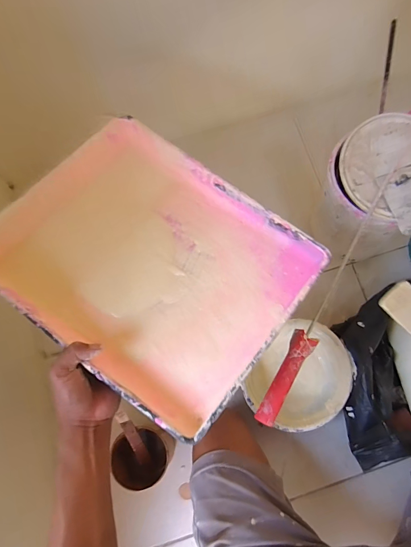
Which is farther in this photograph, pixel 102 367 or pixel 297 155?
pixel 297 155

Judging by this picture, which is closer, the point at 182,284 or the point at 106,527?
the point at 106,527

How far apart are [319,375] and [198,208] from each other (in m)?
0.398

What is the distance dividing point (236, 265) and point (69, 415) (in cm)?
25.8

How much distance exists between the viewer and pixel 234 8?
0.698m

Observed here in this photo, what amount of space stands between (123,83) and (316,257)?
1.900 feet

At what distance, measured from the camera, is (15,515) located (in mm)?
445

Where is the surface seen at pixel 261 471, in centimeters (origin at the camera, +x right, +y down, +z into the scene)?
(9.0, 31.6, 48.0)

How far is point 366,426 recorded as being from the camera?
1.678 ft

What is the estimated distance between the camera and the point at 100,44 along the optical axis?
726mm

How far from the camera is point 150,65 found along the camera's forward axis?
2.468ft

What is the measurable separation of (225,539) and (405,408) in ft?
1.298

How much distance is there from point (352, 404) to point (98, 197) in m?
0.539

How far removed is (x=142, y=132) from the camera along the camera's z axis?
1.667ft

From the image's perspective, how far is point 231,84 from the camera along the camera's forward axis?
30.16 inches

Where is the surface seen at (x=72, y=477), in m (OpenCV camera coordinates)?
(-0.130, 0.206, 0.329)

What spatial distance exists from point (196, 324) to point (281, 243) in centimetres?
15.6

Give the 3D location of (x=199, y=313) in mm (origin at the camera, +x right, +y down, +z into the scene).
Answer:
(-4, 55, 423)

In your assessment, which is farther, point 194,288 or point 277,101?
point 277,101

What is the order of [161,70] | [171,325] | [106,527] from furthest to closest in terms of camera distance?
[161,70] > [171,325] > [106,527]

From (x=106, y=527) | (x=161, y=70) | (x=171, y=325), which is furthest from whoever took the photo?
(x=161, y=70)

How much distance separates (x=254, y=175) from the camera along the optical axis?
81.0cm

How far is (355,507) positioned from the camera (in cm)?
54.6
